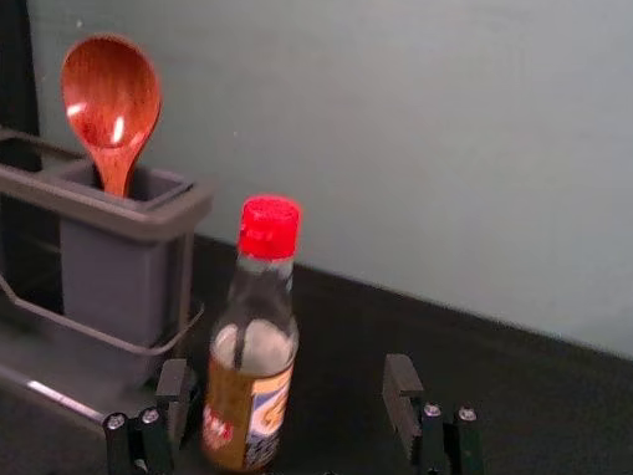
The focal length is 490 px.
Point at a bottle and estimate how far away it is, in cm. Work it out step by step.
Position in the image: (250, 366)
Opposite edges: (213, 327), (298, 341)
Size in pixels = √((298 - 213)² + (341 - 327)²) = 86 px
Real size ≈ 4.6 cm
Depth = focal length · real size / size in pixels = 490 · 4.6 / 86 = 26.2 cm
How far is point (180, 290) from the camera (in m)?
0.279
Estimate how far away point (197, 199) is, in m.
0.263
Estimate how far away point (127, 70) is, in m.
0.279
